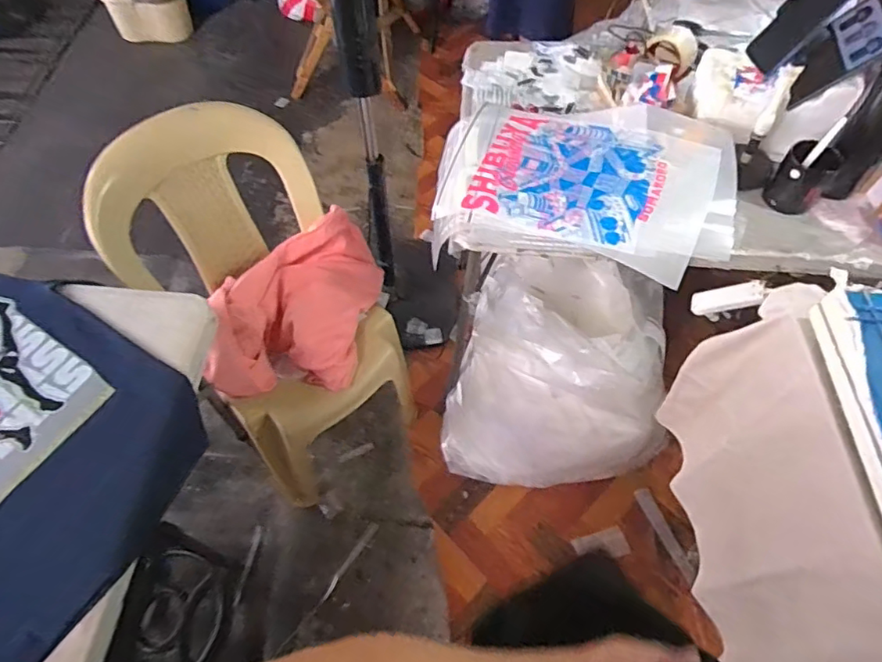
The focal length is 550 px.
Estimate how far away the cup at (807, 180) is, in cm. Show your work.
Edge pixels: (817, 141), (771, 209)
Actual size ≈ 14.3 cm
Size in the image = √((817 − 771)² + (209 − 141)²) = 82 px
Depth = focal length × actual size / size in the image = 550 × 14.3 / 82 = 95.9 cm
